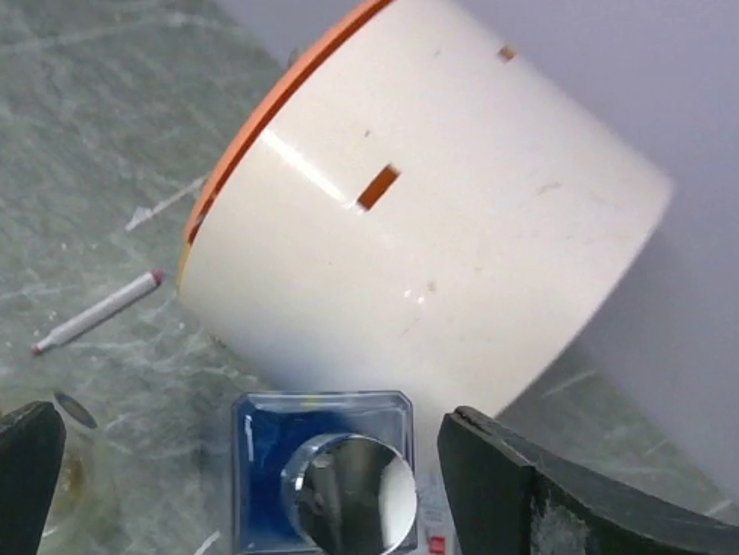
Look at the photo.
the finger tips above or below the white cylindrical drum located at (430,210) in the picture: Below.
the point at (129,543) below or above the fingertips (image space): Below.
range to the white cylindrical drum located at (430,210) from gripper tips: 17.5 centimetres.
